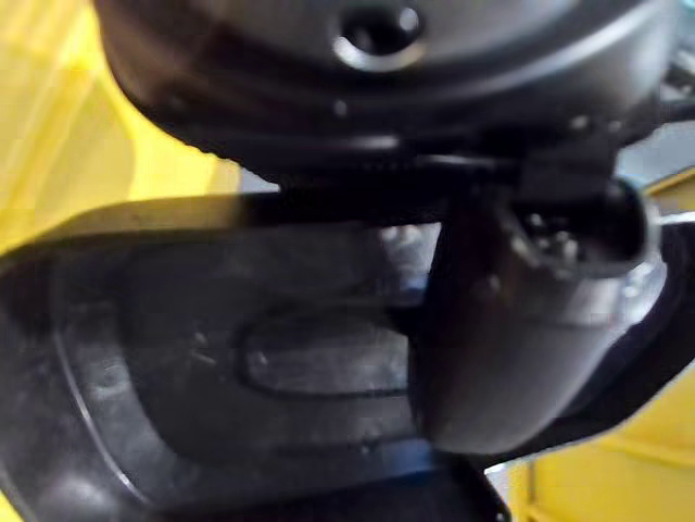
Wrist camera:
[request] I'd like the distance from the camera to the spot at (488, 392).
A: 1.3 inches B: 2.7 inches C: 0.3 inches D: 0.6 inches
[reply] B
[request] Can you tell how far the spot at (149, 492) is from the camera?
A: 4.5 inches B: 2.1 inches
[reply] A
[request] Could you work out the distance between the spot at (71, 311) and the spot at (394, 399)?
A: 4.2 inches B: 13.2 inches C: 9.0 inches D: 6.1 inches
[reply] A
